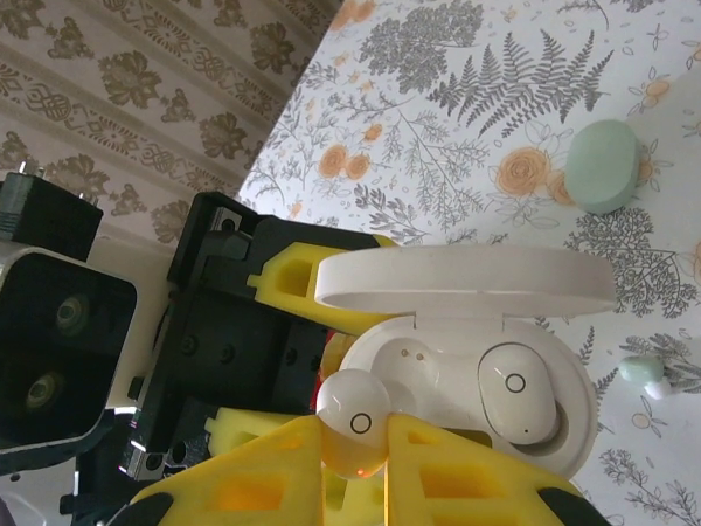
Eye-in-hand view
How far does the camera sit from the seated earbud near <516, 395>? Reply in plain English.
The camera is 9.6 cm from the seated earbud near <516, 395>.
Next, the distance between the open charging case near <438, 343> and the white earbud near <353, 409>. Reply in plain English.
That's roughly 2.9 cm.
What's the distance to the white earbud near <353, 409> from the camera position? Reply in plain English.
Close to 8.7 cm.
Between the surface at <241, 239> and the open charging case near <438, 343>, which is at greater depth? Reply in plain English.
Farther: the surface at <241, 239>
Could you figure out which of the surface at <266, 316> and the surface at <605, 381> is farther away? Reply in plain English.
The surface at <605, 381> is the more distant one.
